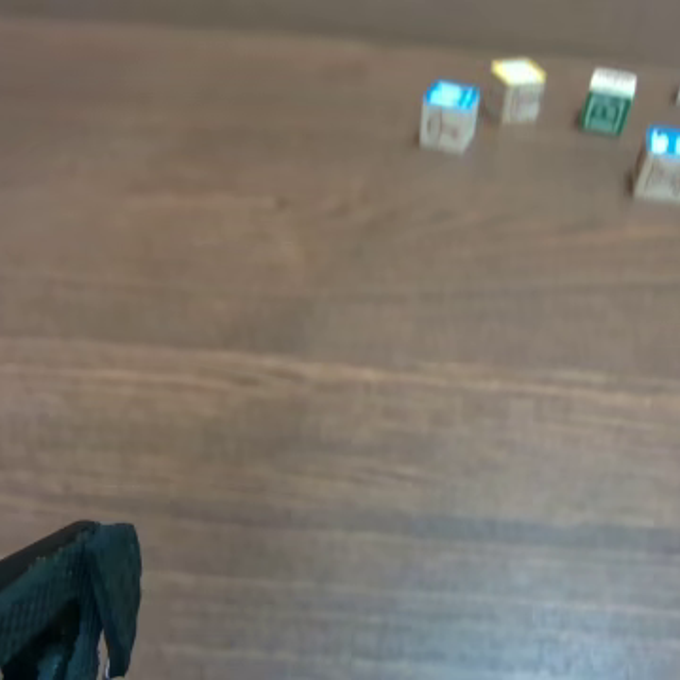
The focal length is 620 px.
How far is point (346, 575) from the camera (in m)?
0.198
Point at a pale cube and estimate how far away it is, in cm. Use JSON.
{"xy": [665, 170], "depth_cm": 35.4}
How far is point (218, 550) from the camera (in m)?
0.201
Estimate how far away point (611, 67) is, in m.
0.516
